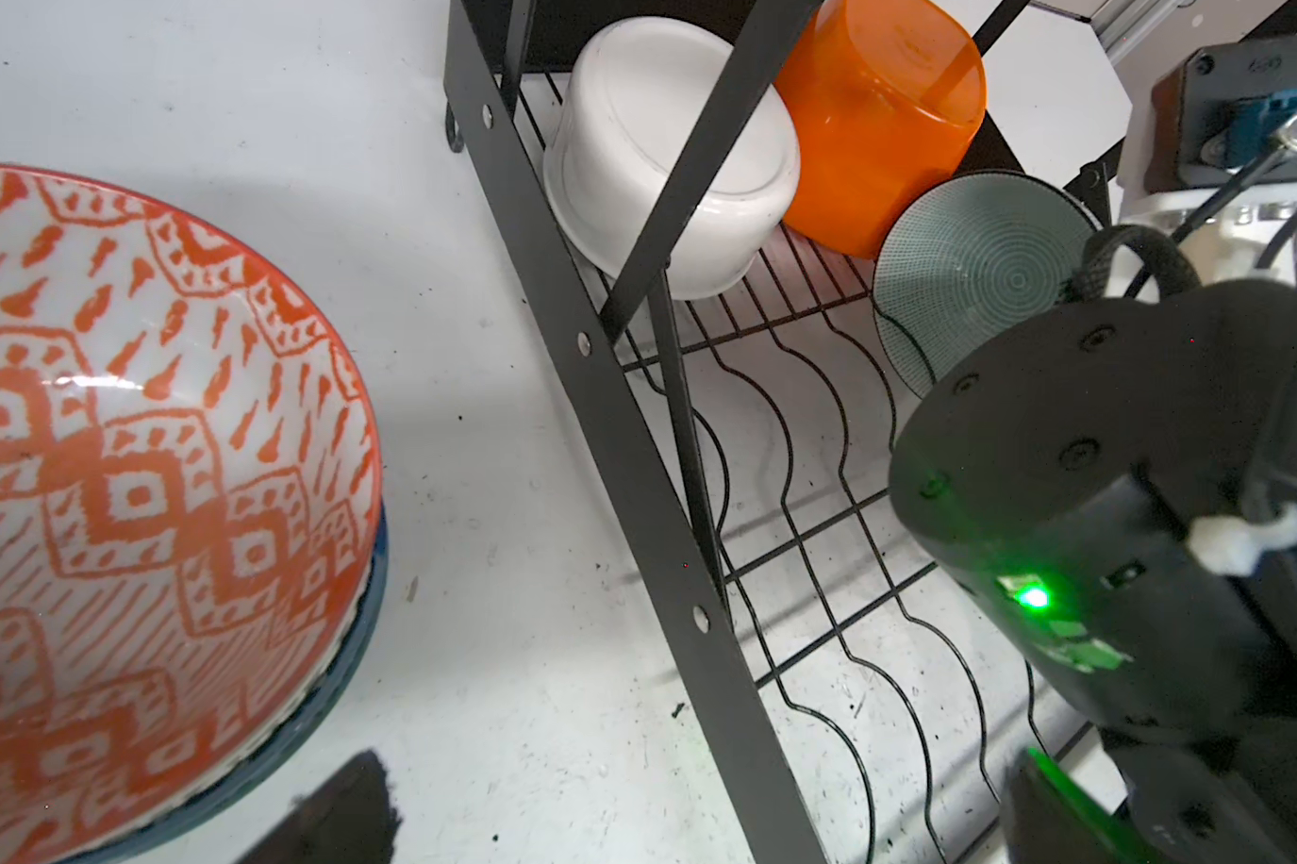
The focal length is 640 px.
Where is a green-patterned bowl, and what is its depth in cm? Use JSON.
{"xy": [977, 274], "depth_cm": 30.8}
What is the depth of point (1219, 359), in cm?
10.0
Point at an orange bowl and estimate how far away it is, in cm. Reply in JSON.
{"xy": [878, 119], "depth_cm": 27.9}
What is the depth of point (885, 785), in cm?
26.5
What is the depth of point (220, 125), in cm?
26.0
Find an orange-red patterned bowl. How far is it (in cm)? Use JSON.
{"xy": [37, 501], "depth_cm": 14.4}
